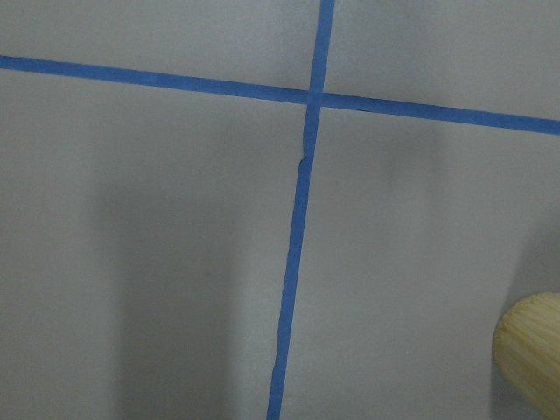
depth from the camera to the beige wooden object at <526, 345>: 267 mm
